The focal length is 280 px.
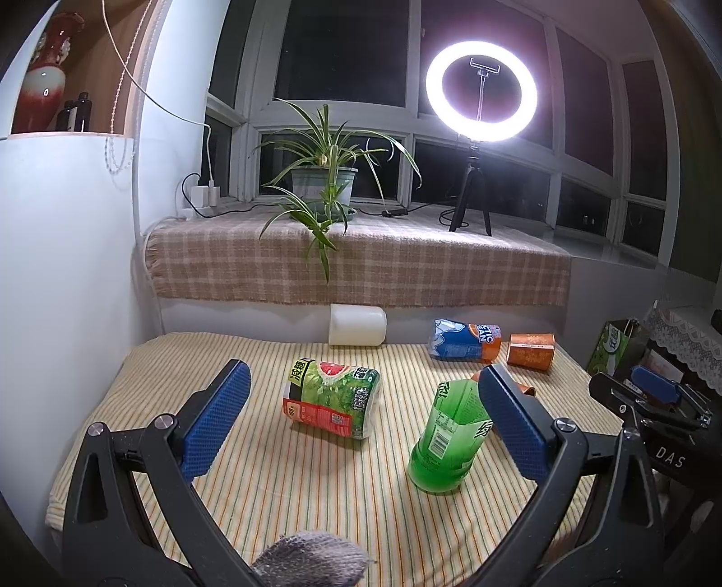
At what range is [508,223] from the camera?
4.226 ft

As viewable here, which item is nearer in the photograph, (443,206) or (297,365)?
(297,365)

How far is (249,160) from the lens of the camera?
1046 millimetres

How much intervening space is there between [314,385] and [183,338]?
0.329 metres

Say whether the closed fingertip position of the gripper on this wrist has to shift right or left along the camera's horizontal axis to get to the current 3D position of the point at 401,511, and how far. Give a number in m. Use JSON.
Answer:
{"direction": "right", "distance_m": 0.040}

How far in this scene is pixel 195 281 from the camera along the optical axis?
1.513ft

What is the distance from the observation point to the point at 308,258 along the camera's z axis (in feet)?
1.535

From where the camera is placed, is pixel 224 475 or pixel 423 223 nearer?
pixel 224 475

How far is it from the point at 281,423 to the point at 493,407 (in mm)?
292

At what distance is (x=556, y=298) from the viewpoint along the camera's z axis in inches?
21.32

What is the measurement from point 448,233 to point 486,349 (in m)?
0.244

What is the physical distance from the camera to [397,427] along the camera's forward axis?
1.040 feet

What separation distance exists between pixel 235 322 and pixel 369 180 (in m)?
0.933

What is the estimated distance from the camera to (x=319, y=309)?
50.6 cm

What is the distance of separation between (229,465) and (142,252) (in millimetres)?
423

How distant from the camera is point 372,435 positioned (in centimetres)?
30.2

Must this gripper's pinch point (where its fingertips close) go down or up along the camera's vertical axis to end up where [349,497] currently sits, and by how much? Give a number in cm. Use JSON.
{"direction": "down", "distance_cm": 17.8}

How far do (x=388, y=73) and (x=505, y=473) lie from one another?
1.401 m

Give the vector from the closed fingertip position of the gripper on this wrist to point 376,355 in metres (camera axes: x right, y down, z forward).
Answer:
(0.026, 0.086, 0.338)

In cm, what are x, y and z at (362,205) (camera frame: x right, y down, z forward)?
(0.5, -34.0, 115.3)

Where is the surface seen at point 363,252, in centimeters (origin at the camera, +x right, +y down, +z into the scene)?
(0.4, -5.6, 47.5)

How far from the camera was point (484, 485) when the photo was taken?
0.739 ft

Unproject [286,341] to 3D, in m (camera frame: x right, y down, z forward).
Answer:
(-0.146, 0.110, 0.521)

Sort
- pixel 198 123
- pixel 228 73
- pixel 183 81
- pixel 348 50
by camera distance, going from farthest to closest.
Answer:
pixel 348 50, pixel 228 73, pixel 198 123, pixel 183 81

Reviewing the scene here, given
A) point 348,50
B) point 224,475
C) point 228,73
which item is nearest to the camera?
point 224,475

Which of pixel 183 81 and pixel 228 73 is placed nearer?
pixel 183 81

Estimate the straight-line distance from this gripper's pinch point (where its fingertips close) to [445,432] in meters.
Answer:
0.129
